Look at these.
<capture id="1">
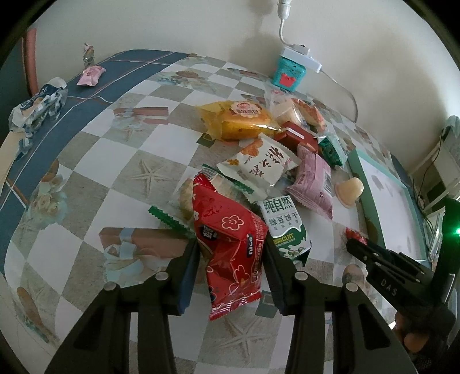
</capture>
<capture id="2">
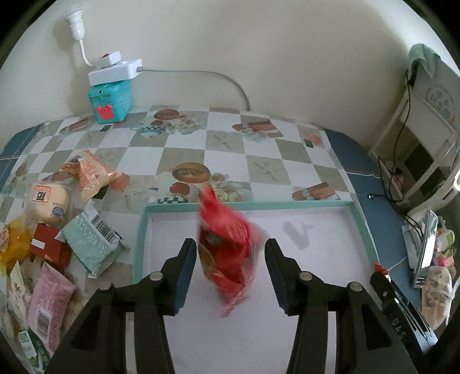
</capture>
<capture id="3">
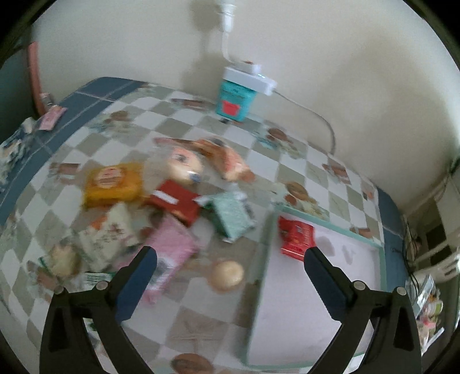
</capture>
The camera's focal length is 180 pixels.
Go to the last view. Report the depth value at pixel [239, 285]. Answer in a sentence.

I'd say 21.1 cm.

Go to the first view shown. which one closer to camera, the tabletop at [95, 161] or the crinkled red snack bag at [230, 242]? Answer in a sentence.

The nearer one is the crinkled red snack bag.

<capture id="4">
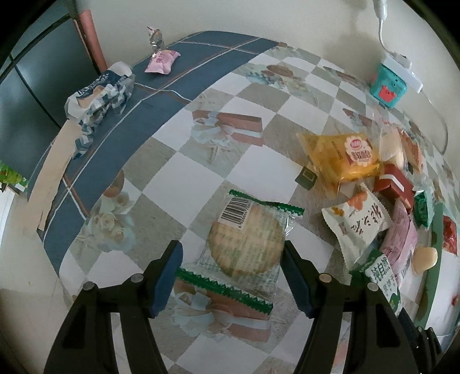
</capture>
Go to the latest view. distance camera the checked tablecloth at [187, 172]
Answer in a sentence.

It's about 18.2 cm away.

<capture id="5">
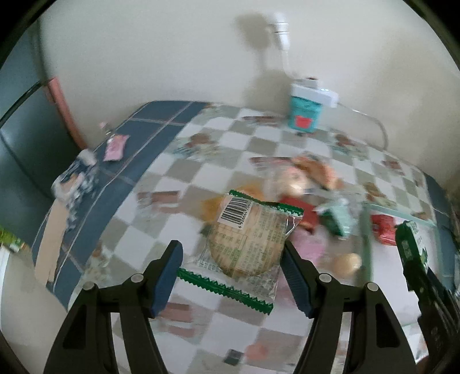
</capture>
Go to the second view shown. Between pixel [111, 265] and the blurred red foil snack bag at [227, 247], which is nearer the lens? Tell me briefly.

Closer: the blurred red foil snack bag at [227, 247]

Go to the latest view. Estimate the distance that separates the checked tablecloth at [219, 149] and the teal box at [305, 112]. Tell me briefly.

Somewhere around 23.5 cm.

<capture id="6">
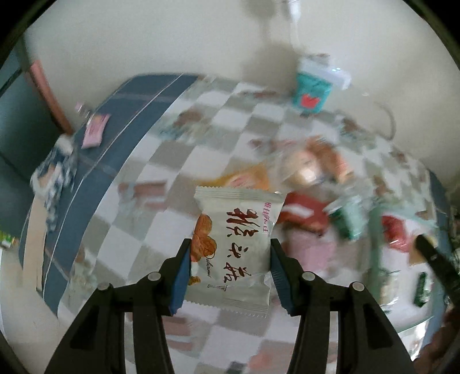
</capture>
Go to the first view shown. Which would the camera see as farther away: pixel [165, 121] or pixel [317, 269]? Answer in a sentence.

Pixel [165, 121] is further away.

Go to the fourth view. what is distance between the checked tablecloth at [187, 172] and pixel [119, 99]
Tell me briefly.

Just about 18.2 cm.

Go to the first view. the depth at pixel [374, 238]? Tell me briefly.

About 19.8 cm from the camera.

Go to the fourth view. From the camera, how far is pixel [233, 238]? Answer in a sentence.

I'd estimate 10.8 cm.

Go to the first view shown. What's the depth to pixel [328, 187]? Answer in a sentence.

It's 18.4 cm away.

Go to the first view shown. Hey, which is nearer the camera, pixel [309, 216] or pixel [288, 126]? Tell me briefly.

Pixel [309, 216], by the look of it.

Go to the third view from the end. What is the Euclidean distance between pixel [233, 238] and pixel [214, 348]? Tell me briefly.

Around 11.3 cm, point to point.

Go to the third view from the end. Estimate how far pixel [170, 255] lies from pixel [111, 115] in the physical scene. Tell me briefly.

Best guess: 27.6 cm.

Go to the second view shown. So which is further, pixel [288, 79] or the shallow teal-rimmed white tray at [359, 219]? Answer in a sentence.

Pixel [288, 79] sits farther back.

